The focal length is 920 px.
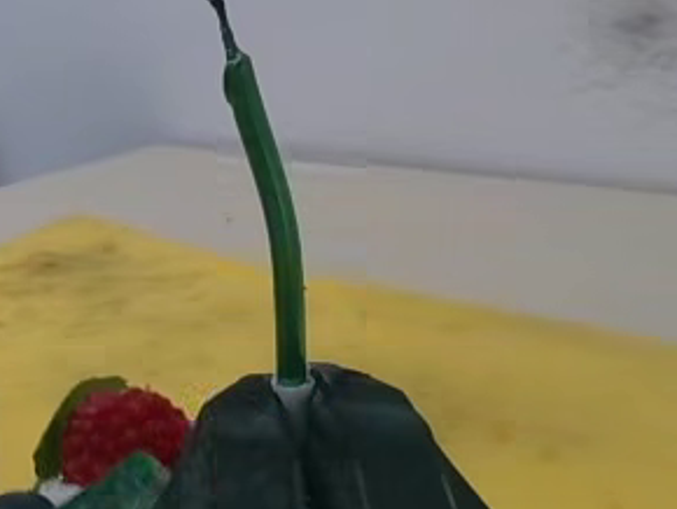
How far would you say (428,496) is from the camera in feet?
0.239

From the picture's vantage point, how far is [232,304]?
41.6cm

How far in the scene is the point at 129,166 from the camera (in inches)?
30.86

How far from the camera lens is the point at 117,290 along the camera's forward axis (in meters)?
0.442

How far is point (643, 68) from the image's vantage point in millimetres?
619

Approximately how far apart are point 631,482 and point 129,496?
0.199 meters

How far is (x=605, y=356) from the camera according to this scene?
0.349m

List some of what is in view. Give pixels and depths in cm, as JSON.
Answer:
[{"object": "green candle", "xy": [278, 220], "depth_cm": 10.4}]

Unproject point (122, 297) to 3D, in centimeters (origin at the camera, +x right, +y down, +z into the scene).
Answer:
(-10.5, 2.1, 43.1)

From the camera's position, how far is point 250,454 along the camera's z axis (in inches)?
2.88

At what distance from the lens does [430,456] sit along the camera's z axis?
7.8 centimetres

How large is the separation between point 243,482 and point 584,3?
0.614 metres

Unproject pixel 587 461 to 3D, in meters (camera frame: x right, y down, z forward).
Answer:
(0.073, 0.062, 0.279)
